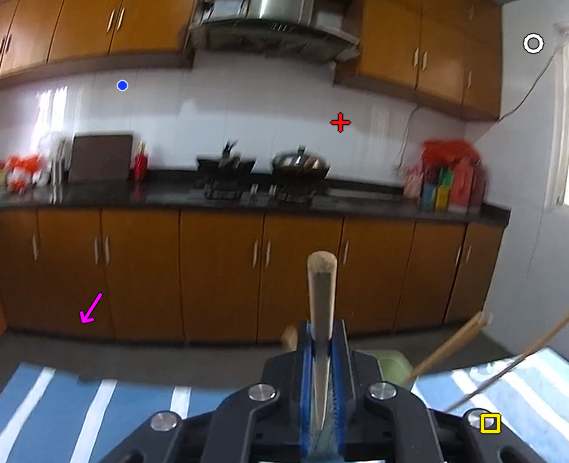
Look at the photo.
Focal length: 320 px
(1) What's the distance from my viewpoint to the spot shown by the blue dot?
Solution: I'd estimate 5.4 ft.
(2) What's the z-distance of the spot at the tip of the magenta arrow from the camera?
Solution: Its depth is about 4.6 ft.
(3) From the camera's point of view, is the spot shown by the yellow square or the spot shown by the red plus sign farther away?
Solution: That would be the spot shown by the red plus sign.
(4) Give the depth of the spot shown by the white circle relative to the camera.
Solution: Roughly 4.4 ft from the viewpoint.
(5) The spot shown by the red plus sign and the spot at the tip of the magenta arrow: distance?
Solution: My estimate is 6.3 ft.
